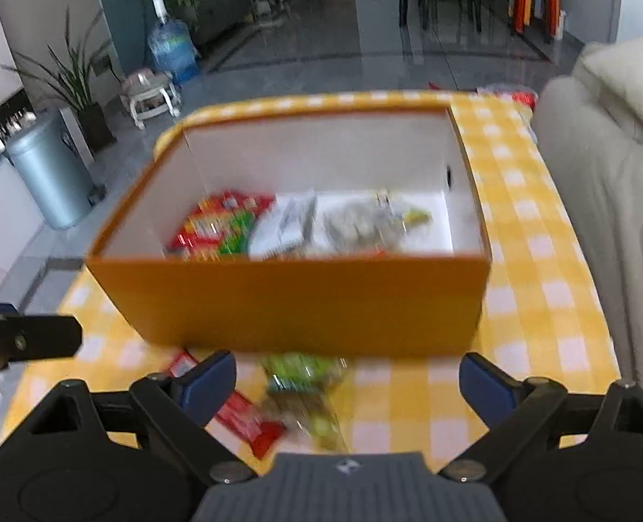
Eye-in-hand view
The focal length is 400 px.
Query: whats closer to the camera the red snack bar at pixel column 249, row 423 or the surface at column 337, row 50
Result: I'd say the red snack bar at pixel column 249, row 423.
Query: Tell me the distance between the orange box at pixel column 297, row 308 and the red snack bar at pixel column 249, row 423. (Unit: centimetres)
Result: Best guess: 9.4cm.
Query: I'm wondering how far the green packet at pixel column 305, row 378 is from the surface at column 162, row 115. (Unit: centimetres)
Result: Approximately 197.6cm.
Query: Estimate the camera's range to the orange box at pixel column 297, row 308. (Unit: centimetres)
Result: Somewhere near 27.3cm.
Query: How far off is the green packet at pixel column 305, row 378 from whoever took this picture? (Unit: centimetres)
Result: Somewhere near 27.4cm.
